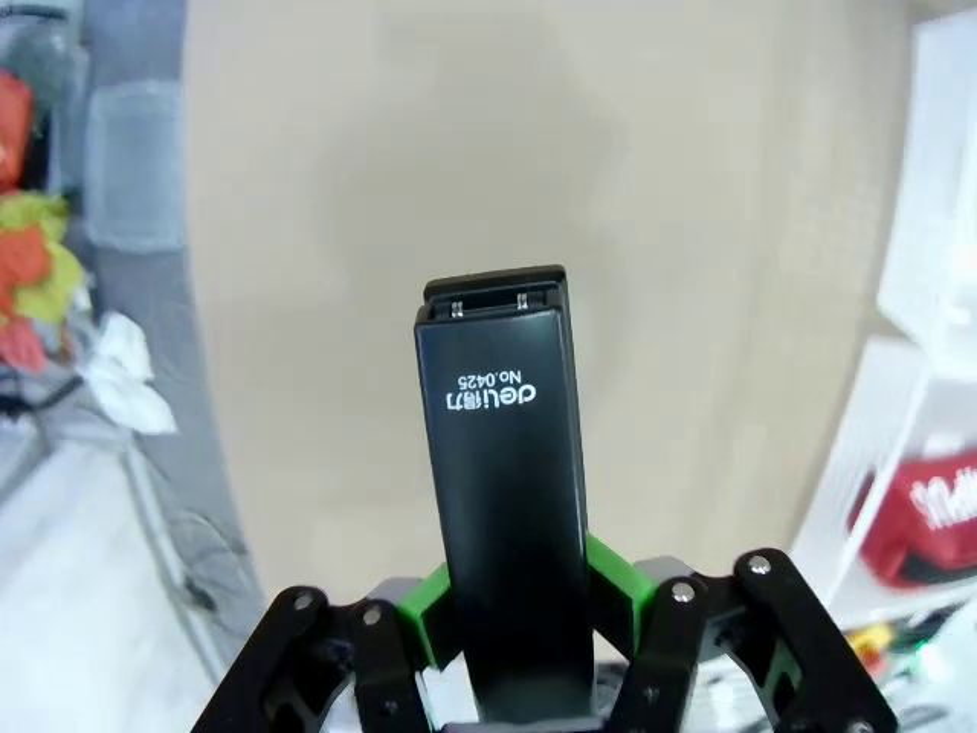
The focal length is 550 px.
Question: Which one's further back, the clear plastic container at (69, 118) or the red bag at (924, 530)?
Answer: The clear plastic container.

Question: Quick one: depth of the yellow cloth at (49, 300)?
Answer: 41 inches.

